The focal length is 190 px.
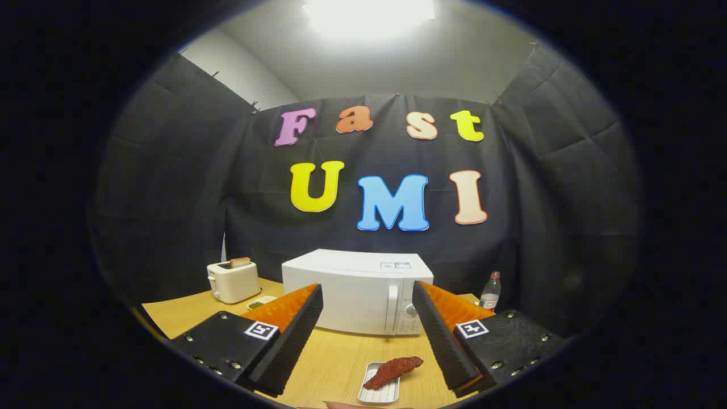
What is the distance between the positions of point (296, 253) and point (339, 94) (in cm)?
226.5

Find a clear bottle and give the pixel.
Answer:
[491,291]

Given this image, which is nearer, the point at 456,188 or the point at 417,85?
the point at 456,188

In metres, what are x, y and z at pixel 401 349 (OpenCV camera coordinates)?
(0.083, 0.406, 0.347)

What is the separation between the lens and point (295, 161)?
0.977 m

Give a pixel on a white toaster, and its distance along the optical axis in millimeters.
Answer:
[231, 282], 485 millimeters

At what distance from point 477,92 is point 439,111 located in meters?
1.294

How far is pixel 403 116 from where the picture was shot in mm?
970

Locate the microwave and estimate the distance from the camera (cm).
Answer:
[355,292], 41.1 cm

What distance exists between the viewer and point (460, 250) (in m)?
0.747

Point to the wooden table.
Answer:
(335,358)

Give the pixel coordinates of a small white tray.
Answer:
[379, 393]

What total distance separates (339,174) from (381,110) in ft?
1.823

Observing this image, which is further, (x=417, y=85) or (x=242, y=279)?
(x=417, y=85)

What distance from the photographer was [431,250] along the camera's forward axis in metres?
0.789

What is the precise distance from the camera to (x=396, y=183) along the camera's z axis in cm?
89.0

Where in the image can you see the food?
[393, 371]

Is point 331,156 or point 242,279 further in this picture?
point 331,156

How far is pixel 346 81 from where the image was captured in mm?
1747

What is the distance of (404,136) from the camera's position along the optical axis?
93.9cm

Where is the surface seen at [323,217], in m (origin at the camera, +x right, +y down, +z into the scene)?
(-0.226, 0.034, 0.902)

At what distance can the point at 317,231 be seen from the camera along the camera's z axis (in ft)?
2.921

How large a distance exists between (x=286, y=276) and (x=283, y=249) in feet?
1.660
